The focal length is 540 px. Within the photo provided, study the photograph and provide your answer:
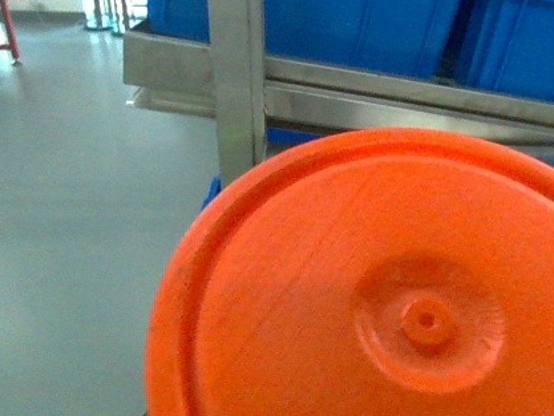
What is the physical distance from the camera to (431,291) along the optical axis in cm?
7.4

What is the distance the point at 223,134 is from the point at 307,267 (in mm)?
664

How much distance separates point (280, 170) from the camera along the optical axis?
0.079m

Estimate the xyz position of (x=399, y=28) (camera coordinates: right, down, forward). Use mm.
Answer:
(182, -269, 794)

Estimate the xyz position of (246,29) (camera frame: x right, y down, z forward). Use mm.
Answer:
(-37, -217, 661)

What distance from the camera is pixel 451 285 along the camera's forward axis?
0.243ft

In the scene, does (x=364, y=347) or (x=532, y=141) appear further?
(x=532, y=141)

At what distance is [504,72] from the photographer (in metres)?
0.766

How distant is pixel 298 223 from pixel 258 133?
2.175ft

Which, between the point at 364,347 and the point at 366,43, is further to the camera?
the point at 366,43

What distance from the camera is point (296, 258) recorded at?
7.6 cm

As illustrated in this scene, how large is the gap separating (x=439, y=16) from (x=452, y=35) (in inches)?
5.36

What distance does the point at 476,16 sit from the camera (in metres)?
0.782

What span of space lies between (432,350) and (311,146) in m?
0.034

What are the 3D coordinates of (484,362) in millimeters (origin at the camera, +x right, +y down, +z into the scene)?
(28, 21, 69)

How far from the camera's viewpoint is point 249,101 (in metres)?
0.706

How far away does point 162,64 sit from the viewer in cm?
73.4

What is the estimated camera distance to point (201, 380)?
70 millimetres

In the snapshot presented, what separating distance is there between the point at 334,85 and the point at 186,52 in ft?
0.668

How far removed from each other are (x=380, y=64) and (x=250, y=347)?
804 millimetres

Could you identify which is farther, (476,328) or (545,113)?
(545,113)
